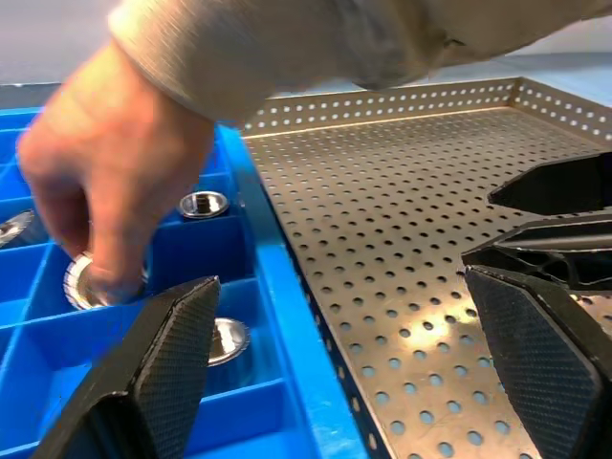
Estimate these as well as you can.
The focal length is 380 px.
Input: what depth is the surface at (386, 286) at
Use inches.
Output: 9.6 inches.
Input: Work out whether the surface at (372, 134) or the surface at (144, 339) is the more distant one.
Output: The surface at (372, 134) is the more distant one.
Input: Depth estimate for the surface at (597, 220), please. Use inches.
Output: Estimated at 5.1 inches.
